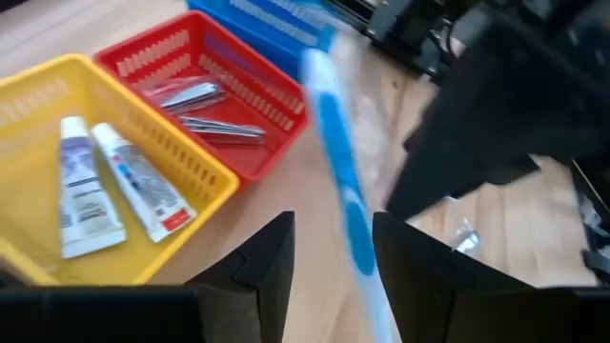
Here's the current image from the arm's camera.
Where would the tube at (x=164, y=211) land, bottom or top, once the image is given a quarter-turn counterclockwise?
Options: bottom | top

bottom

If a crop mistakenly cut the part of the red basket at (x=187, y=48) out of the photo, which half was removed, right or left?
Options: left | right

left

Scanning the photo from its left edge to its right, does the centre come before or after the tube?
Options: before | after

after

